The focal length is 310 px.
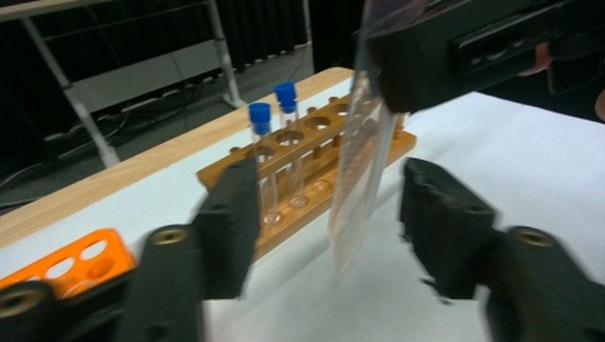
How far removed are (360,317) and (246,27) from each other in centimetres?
233.3

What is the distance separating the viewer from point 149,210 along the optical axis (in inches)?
12.84

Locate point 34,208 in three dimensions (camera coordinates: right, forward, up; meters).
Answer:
(-0.328, 0.377, -0.046)

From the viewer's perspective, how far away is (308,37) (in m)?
2.65

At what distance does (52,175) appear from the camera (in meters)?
1.52

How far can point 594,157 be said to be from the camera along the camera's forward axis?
1.050ft

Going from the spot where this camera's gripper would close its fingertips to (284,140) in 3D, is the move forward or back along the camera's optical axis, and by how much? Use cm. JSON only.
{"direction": "forward", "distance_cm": 14.7}

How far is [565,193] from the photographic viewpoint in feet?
0.94

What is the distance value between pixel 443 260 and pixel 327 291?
175 mm

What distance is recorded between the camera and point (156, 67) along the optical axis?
156.5cm

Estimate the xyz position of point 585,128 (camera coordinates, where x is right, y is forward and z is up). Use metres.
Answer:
(0.330, 0.358, 0.050)

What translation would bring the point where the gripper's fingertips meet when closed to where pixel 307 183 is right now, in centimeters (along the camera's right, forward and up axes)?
(-0.5, 19.9, -0.4)

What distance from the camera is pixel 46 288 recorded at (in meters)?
0.06

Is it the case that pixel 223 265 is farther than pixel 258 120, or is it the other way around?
pixel 258 120

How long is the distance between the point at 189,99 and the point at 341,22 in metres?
1.20

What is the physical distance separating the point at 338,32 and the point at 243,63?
3.854 feet

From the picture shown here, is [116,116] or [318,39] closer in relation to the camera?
[318,39]

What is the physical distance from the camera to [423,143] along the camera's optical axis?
0.37 meters

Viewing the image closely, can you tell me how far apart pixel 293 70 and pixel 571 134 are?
2053 mm

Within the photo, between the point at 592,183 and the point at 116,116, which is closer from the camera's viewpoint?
the point at 592,183

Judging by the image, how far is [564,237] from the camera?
249 mm

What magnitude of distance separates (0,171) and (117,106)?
659 mm

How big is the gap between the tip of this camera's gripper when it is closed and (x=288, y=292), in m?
0.15

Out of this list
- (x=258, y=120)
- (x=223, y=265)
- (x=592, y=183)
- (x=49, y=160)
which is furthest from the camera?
(x=49, y=160)

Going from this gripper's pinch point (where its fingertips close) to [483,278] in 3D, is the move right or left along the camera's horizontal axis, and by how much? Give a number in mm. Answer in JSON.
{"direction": "right", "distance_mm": 33}

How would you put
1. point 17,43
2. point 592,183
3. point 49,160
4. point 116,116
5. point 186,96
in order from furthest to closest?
1. point 186,96
2. point 116,116
3. point 17,43
4. point 49,160
5. point 592,183

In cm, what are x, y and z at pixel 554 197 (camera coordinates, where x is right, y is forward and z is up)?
(23.3, 28.4, -2.4)
